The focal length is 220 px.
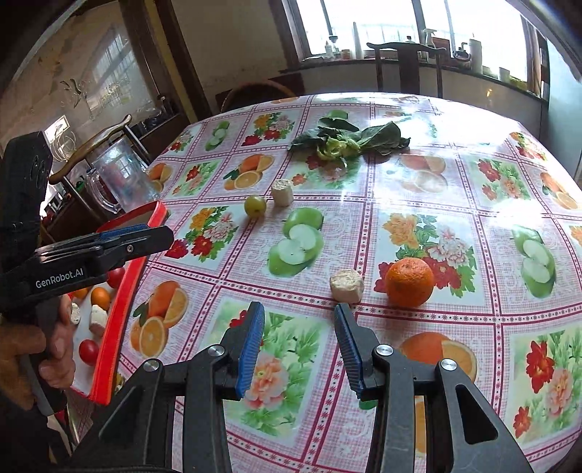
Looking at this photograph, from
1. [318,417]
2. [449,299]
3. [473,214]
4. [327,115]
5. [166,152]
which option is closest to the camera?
[318,417]

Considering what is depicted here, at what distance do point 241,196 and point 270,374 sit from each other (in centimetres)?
22.5

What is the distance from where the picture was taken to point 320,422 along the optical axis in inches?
4.36

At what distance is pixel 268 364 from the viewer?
14.5 centimetres

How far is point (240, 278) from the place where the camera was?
20.2 centimetres

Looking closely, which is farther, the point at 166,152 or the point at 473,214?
the point at 166,152

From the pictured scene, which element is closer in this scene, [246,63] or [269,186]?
[269,186]

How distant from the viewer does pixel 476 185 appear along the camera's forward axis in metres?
0.20

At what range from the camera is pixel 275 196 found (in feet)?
0.79

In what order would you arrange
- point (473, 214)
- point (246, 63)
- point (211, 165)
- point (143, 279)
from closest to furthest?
point (473, 214), point (143, 279), point (211, 165), point (246, 63)

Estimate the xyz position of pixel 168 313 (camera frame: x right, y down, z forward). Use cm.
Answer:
(-12.8, 6.3, 19.3)

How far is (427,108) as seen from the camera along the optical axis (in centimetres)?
29.9

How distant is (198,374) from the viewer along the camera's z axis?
6.2 centimetres

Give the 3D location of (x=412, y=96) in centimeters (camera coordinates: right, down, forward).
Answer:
(23.3, -30.7, 32.5)

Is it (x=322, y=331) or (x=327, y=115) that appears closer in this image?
(x=322, y=331)

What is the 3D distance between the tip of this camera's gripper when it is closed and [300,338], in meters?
0.04

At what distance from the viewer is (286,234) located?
8.86 inches

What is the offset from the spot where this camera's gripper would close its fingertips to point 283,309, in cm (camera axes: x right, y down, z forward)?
(-1.1, 1.0, 4.3)

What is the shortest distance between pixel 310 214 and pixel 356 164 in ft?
0.34

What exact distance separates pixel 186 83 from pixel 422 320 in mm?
1988

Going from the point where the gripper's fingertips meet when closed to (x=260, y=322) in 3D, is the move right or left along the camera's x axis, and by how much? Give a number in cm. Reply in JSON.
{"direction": "left", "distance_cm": 1.9}

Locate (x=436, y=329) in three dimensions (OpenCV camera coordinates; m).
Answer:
(0.100, 0.056, 0.131)

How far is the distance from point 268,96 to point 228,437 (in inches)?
71.69

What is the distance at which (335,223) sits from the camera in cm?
21.7

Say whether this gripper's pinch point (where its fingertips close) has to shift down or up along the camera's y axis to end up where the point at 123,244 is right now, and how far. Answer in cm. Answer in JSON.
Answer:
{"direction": "up", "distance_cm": 4.0}

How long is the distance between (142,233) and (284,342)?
12.9 cm

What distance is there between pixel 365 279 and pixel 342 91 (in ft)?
4.95
